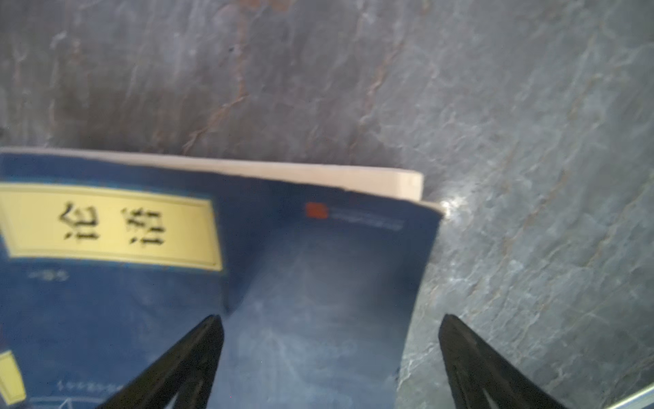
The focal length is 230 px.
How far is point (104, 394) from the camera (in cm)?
11.4
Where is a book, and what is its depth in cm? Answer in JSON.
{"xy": [144, 243], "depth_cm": 9.7}
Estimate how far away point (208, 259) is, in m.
0.100
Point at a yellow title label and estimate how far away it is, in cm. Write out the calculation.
Location: (58, 220)
Edges: (108, 260), (113, 189)
Span in pixels = √((113 − 108)² + (260 − 189)²) = 71 px
Actual span ≈ 3.1 cm
Distance = focal length × actual span ÷ span in pixels = 230 × 3.1 ÷ 71 = 10.0 cm
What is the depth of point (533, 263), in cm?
10.9
